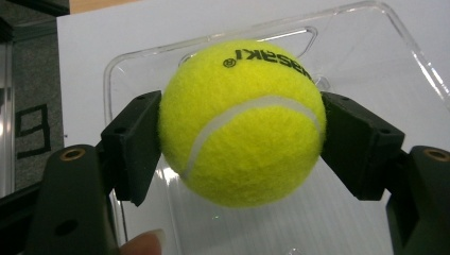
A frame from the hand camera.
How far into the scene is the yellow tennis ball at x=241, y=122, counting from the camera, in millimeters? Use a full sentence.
The depth of the yellow tennis ball at x=241, y=122 is 61 millimeters.
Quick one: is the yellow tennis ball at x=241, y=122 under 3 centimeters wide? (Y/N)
N
